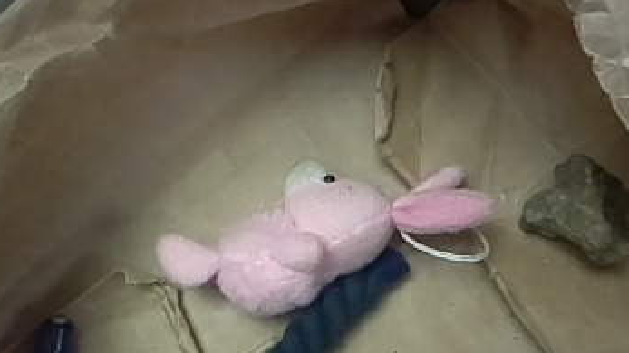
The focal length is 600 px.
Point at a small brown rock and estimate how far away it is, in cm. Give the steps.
Pixel: (588, 207)
Endpoints: (567, 244), (619, 182)
Apparent size = sqrt((619 - 567)^2 + (244 - 182)^2) = 81 px
Actual size: about 2.6 cm
Distance from the camera = focal length * actual size / apparent size = 600 * 2.6 / 81 = 19.3 cm
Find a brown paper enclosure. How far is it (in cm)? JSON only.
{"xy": [142, 44], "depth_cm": 19.7}
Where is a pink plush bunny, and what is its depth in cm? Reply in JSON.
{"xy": [296, 245], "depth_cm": 18.7}
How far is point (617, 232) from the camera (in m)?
0.186
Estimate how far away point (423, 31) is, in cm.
22.2
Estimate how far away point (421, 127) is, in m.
0.221
